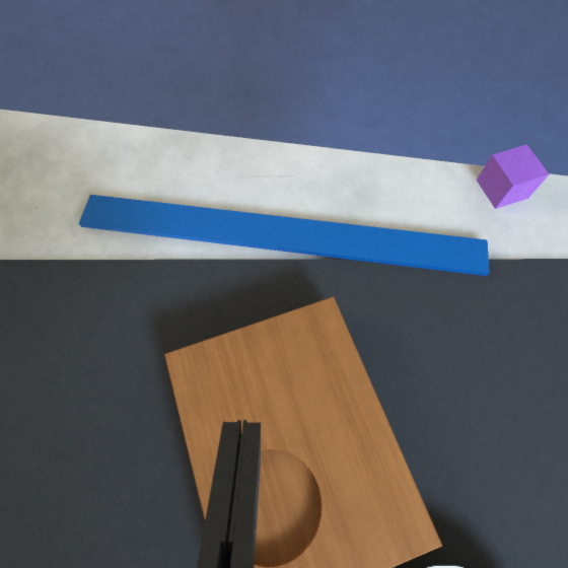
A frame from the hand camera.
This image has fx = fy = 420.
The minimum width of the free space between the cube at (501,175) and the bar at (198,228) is 3.1 cm.
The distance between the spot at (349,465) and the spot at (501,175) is 20.6 cm.
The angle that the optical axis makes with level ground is 66°.
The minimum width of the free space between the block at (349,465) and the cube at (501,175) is 14.0 cm.
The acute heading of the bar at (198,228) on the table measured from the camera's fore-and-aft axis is 80°.
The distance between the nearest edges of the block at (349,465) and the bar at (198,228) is 3.7 cm.
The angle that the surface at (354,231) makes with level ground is 0°.
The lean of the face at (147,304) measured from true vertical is 90°.
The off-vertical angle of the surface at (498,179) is 0°.
